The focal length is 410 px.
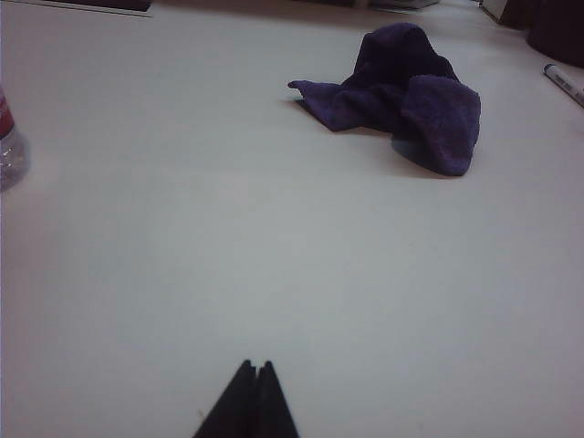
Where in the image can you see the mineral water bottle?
(10,151)

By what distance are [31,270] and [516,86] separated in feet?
1.838

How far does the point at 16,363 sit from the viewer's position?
0.198m

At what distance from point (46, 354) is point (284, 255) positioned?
0.139 metres

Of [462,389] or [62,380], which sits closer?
[62,380]

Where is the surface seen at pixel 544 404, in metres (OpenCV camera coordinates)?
(0.129, 0.098, 0.217)

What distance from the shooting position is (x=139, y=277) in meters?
0.244

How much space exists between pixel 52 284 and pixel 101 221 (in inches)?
2.11

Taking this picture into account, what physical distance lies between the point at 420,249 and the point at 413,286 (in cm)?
3.6

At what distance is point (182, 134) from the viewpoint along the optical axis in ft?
1.180

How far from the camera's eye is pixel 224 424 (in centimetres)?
7.7

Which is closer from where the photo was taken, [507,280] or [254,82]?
[507,280]

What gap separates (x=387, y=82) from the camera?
427mm

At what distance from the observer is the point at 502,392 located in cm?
22.0

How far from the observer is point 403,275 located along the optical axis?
0.890ft

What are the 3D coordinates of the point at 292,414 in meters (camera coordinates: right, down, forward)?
(-0.002, 0.094, 0.198)

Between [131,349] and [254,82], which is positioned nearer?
[131,349]

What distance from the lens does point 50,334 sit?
0.695 feet
